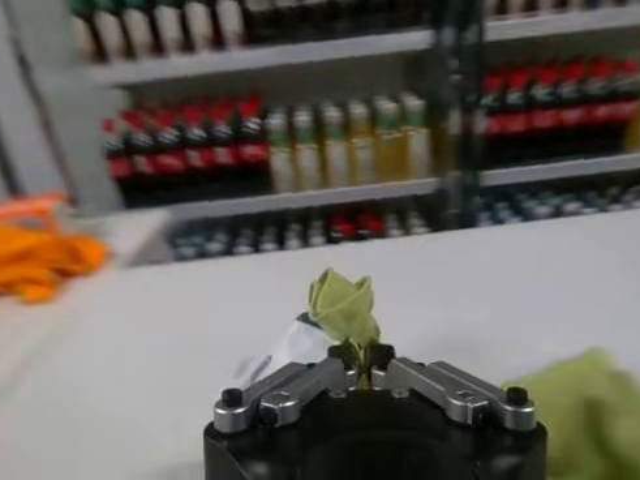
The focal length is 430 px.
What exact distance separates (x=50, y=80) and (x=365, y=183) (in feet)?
2.543

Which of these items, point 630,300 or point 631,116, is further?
point 631,116

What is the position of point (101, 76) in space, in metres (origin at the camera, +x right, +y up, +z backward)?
(-0.522, 0.389, -1.042)

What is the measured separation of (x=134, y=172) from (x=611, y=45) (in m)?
1.452

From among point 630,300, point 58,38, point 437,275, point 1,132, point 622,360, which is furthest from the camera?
point 1,132

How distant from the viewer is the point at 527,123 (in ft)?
3.594

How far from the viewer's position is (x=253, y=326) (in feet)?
1.590

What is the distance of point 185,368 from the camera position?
43.3 centimetres

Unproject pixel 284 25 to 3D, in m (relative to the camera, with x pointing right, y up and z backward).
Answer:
(-0.083, 0.511, -1.034)

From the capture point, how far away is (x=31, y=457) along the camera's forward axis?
1.159ft

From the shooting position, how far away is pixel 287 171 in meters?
1.134

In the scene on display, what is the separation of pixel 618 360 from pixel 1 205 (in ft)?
3.073

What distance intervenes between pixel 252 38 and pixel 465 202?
25.84 inches

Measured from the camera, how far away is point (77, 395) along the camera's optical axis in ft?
1.367

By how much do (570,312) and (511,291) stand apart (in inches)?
2.57

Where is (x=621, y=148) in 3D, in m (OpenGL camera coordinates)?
(0.815, 0.248, -1.131)

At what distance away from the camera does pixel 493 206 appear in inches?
50.97

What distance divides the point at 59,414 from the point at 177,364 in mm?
109

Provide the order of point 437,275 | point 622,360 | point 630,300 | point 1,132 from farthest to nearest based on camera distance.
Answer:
point 1,132 → point 437,275 → point 630,300 → point 622,360

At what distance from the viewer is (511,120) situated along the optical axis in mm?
1086

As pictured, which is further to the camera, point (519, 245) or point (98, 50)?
point (98, 50)

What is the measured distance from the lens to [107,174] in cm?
120.1

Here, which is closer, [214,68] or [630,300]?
[630,300]
